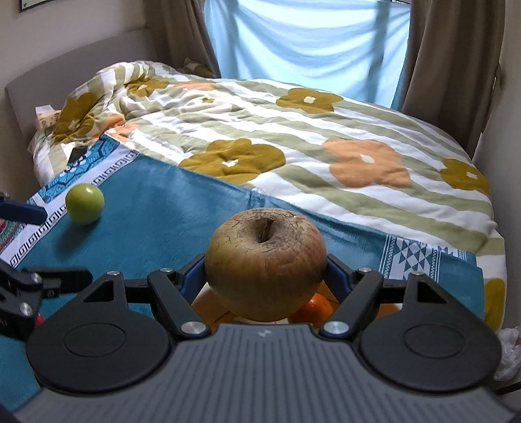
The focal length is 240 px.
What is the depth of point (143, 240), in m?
0.249
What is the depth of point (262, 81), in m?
1.160
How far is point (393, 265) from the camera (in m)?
0.223
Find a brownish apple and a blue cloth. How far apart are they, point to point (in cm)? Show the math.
Brownish apple: at (266, 257), depth: about 10.5 cm
Blue cloth: at (344, 47), depth: about 116.0 cm
Offset across the image: about 102.9 cm
Depth offset = 116.0 - 10.5 = 105.5 cm
Total distance = sqrt(offset across the image^2 + depth offset^2) = sqrt(102.9^2 + 105.5^2) = 147.4 cm
